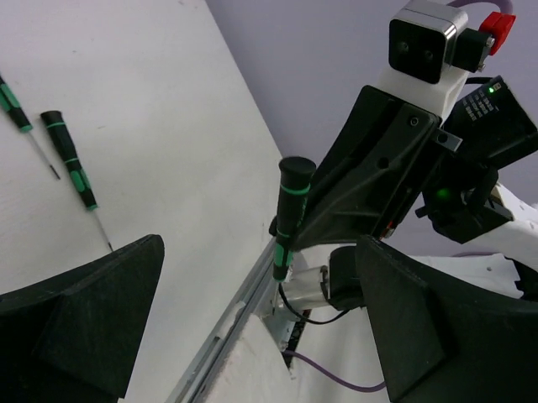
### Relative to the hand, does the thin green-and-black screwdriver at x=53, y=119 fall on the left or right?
That's left.

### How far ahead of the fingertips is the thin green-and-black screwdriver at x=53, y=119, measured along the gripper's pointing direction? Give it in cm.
Roughly 16.8 cm ahead of the tips.

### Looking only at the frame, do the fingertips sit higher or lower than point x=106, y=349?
The fingertips are higher in the frame.

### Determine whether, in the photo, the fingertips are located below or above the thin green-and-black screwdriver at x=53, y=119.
The fingertips appear below the thin green-and-black screwdriver at x=53, y=119 in the photo.

